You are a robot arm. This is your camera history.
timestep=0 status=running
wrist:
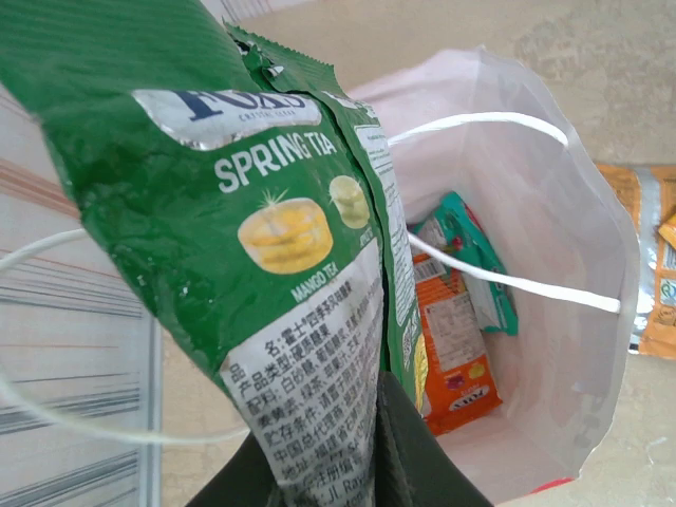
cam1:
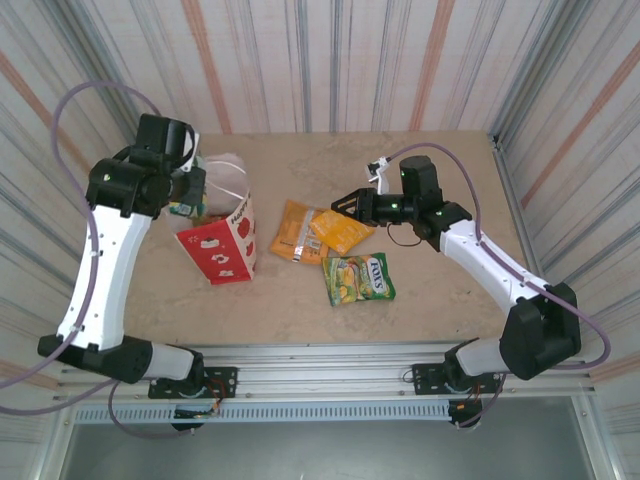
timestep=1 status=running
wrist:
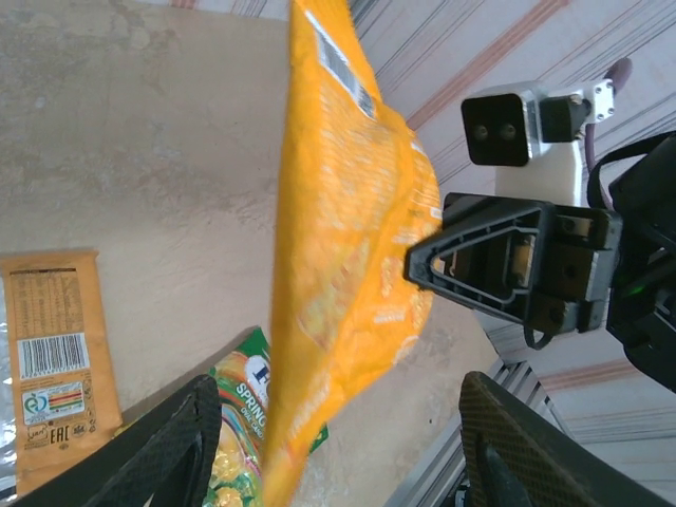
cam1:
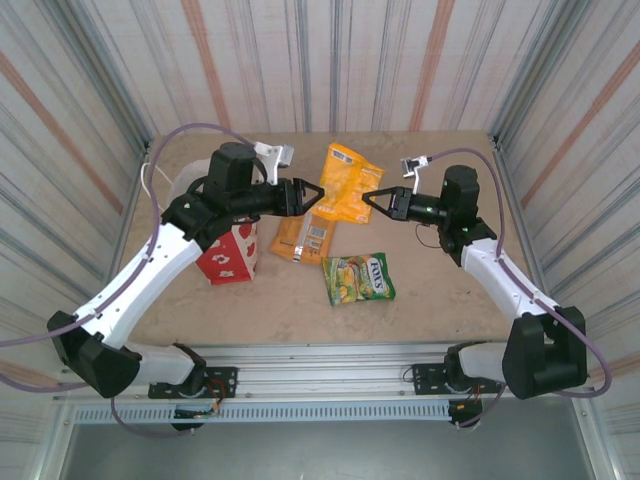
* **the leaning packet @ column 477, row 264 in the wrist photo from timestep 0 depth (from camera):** 0.365m
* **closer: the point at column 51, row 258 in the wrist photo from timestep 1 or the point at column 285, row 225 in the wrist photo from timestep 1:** the point at column 285, row 225 in the wrist photo from timestep 1
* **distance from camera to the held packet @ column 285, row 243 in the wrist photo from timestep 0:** 0.064m
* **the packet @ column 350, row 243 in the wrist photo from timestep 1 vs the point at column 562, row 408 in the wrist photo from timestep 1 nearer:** the packet @ column 350, row 243 in the wrist photo from timestep 1
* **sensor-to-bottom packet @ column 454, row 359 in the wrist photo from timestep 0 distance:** 0.374m
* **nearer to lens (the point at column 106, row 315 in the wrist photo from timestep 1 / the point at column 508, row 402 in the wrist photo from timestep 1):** the point at column 508, row 402 in the wrist photo from timestep 1
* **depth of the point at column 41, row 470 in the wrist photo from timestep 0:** 0.391m
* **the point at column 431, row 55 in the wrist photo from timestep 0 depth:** 0.491m
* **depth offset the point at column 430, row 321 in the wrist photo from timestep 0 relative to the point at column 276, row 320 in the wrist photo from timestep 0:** 0.316m
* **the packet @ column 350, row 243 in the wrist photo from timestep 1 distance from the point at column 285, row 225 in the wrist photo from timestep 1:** 0.024m
